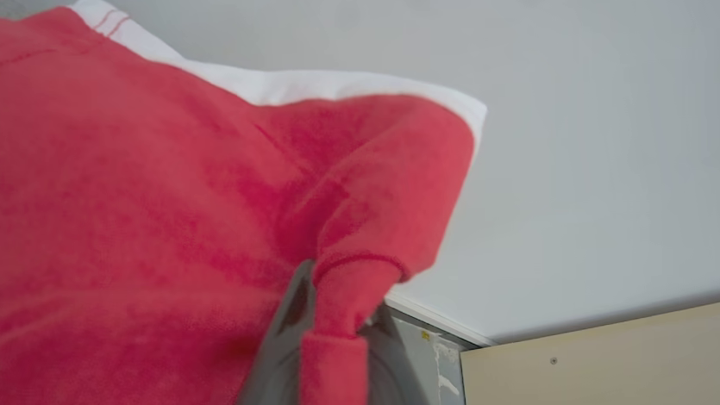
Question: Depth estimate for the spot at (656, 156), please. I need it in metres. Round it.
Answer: approx. 0.41 metres

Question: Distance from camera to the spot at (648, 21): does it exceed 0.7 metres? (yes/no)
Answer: no

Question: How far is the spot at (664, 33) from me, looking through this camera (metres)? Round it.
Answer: approx. 0.33 metres

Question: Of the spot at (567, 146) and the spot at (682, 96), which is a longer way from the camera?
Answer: the spot at (567, 146)

